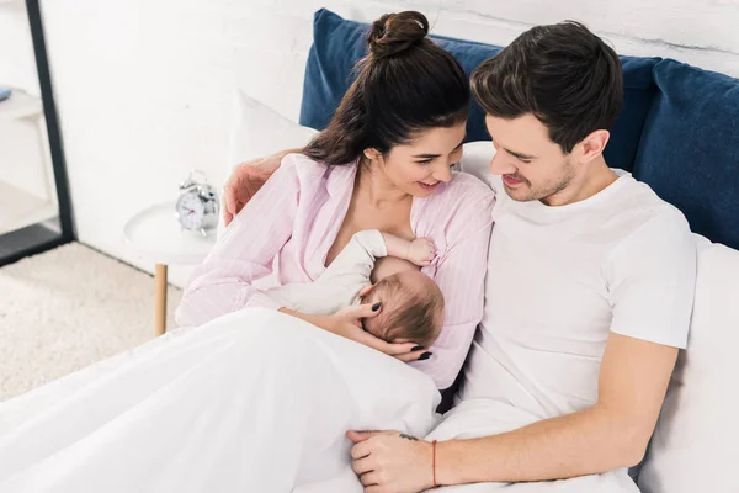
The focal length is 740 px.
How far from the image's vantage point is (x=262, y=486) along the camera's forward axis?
1104mm

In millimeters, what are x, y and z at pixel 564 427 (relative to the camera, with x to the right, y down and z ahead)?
(312, 288, 1178)

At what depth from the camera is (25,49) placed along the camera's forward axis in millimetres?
2705

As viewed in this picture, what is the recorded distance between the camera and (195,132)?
2.41 m

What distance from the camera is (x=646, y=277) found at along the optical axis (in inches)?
43.8

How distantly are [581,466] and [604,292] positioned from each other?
28cm

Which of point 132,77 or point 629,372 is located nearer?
point 629,372

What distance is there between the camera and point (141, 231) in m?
2.02

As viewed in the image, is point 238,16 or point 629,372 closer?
point 629,372

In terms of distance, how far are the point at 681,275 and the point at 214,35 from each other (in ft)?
5.29

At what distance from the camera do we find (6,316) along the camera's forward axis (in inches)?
97.5

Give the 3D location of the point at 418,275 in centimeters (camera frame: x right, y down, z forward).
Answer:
(9, 5, 137)

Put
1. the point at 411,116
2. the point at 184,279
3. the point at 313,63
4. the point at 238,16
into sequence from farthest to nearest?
the point at 184,279, the point at 238,16, the point at 313,63, the point at 411,116

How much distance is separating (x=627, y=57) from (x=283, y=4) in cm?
105

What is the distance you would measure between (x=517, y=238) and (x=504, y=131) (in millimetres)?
227

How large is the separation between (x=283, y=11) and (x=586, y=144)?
1.18 meters

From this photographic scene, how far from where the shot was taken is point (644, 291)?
110 centimetres

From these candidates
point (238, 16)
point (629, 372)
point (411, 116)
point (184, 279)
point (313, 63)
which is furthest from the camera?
point (184, 279)

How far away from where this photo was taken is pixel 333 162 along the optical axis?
1521 mm

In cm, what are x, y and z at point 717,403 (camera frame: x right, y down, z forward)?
(51, 23, 109)

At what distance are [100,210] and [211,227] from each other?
1037 millimetres

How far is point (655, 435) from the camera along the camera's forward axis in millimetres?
1199

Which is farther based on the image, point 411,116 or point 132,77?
point 132,77
